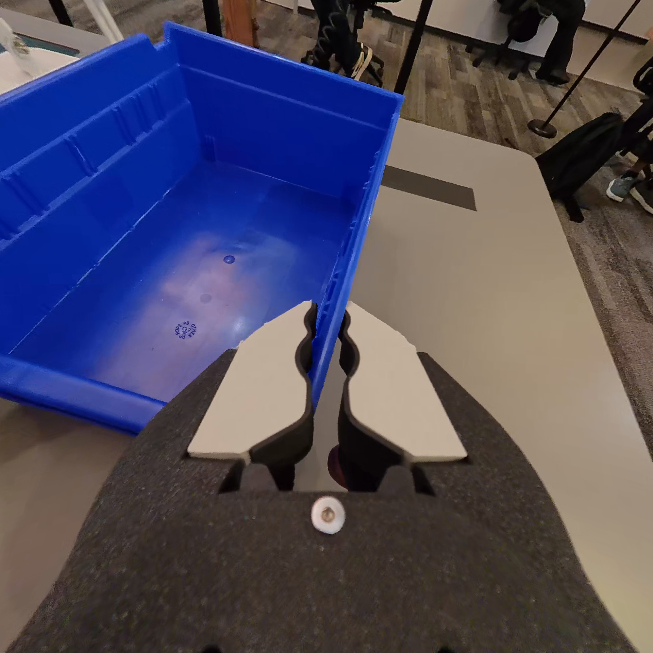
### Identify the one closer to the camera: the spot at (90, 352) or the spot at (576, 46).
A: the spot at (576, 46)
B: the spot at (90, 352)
B

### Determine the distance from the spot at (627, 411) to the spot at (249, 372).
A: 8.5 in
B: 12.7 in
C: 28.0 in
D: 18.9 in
B

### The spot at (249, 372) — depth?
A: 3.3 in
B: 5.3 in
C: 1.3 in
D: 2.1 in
A

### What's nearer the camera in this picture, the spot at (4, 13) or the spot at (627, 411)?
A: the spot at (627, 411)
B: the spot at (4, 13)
A

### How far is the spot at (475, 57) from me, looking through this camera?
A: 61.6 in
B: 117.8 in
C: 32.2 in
B

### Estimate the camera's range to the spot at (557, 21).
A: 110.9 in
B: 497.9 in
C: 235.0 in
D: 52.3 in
A

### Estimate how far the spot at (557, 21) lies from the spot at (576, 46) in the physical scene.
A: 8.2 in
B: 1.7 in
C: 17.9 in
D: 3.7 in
C

